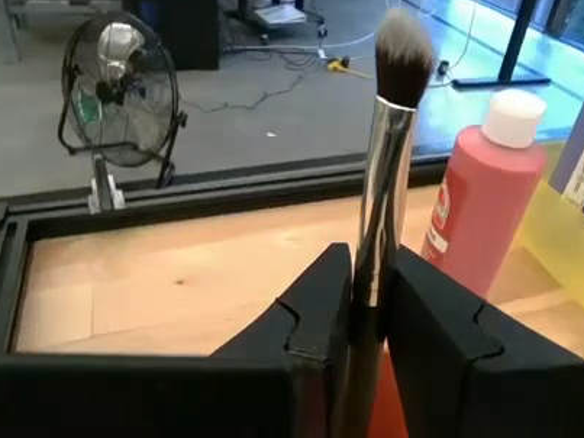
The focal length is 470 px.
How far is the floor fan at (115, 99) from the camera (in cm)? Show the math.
True span ≈ 55.0 cm
Opposite edges: (94, 15), (132, 166)
Span in pixels = √((132 - 94)² + (166 - 15)²) = 156 px
Distance from the camera = focal length · true span / span in pixels = 470 · 55.0 / 156 = 165.7 cm
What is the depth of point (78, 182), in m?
1.768
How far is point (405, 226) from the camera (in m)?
0.405
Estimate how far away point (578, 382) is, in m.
0.037
